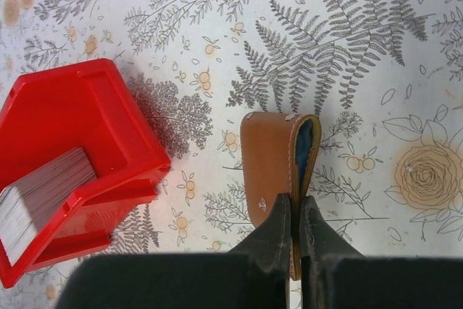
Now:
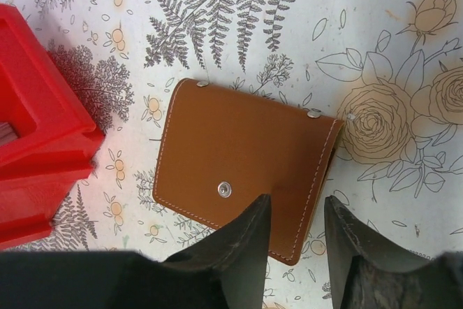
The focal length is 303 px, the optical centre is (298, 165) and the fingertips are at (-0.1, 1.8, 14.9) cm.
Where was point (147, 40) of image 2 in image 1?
[232, 84]
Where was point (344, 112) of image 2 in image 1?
[403, 165]
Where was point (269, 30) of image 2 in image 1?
[344, 91]
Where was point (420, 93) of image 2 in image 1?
out of view
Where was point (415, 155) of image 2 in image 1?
[461, 206]
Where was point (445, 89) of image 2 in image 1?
out of view
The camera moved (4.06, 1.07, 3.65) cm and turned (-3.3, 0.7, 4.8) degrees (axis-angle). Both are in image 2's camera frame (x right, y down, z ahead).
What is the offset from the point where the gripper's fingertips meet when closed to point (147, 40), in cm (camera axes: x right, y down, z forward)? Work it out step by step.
Same point in image 1: (232, 84)
Lens distortion: small
With the camera's turn undone = (232, 84) rotated by (3.3, -0.7, -4.8) degrees = (220, 71)
Shift in x = 220 − 147 = 73 px
Pixels from centre = 220 − 298 = -78 px
Depth = (focal length × move right − pixels from centre × move ahead) ÷ shift = (303 × 4.06 − (-78) × 3.65) ÷ 73 = (1230.18 − (-284.7)) ÷ 73 = 1514.88 ÷ 73 = 20.8 cm
Right of the camera ≈ -10.5 cm
Down from the camera ≈ -8.7 cm
From the fingertips = (right, down, depth) − fingertips = (-10.5, -8.7, 20.8) − (-0.1, 1.8, 14.9) = (-10.4, -10.5, 5.9) cm
Between the fingers? no
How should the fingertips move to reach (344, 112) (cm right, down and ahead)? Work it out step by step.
Same point in image 1: (403, 165)
Lens distortion: small
With the camera's turn undone = (403, 165) rotated by (3.3, -0.7, -4.8) degrees = (398, 139)
Shift in x = 398 − 344 = 54 px
Pixels from centre = 398 − 298 = 100 px
Depth = (focal length × move right − pixels from centre × move ahead) ÷ shift = (303 × 4.06 − 100 × 3.65) ÷ 54 = (1230.18 − 365) ÷ 54 = 865.18 ÷ 54 = 16.0 cm
Right of the camera = (x − centre x) × depth ÷ focal length = (344 − 298) × 16.0 ÷ 303 = 2.4 cm
Down from the camera = (y − centre y) × depth ÷ focal length = (112 − 165) × 16.0 ÷ 303 = -2.8 cm
From the fingertips = (right, down, depth) − fingertips = (2.4, -2.8, 16.0) − (-0.1, 1.8, 14.9) = (2.5, -4.6, 1.1) cm
Between the fingers? no
